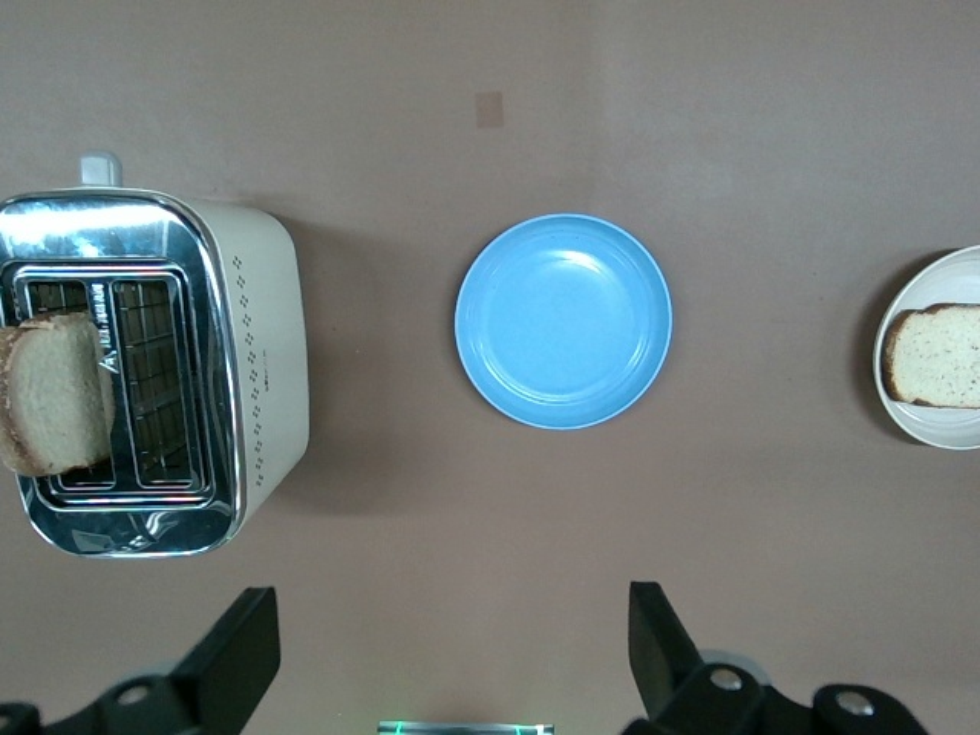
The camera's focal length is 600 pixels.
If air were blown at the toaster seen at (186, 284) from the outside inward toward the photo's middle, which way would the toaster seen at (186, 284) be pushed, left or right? right
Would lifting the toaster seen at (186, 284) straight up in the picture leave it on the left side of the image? yes
